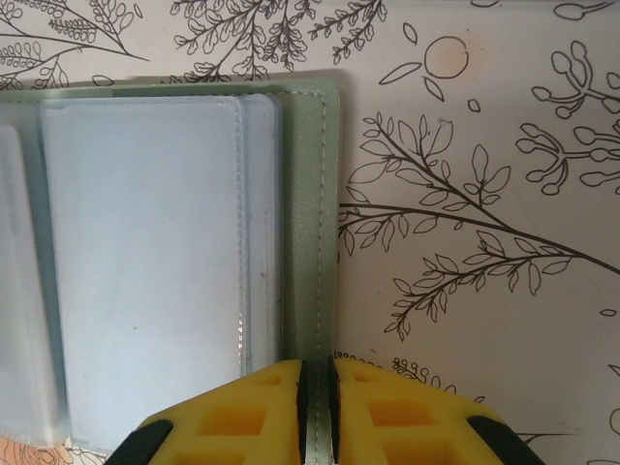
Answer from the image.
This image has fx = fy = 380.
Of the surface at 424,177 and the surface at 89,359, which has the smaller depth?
The surface at 424,177.
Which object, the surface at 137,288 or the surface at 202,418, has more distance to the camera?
The surface at 137,288.
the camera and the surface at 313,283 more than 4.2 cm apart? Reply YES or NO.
YES.
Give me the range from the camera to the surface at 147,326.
Around 9.9 cm.
